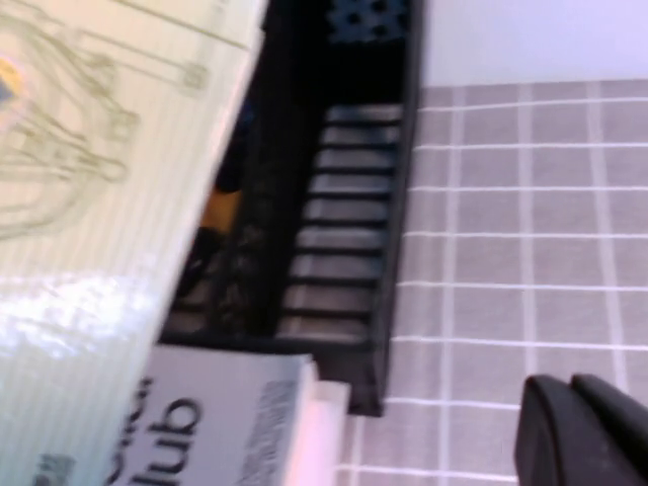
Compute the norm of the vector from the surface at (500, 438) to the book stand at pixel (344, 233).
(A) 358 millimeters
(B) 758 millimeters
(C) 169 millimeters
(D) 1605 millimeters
(C) 169 millimeters
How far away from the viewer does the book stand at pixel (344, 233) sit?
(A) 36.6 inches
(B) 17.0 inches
(B) 17.0 inches
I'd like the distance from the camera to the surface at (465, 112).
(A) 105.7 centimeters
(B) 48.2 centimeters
(B) 48.2 centimeters
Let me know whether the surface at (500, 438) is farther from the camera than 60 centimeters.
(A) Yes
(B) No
(B) No
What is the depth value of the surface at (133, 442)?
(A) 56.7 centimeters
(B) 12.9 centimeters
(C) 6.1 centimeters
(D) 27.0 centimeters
(D) 27.0 centimeters
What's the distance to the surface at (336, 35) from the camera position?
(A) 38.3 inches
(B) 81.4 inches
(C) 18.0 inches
(C) 18.0 inches
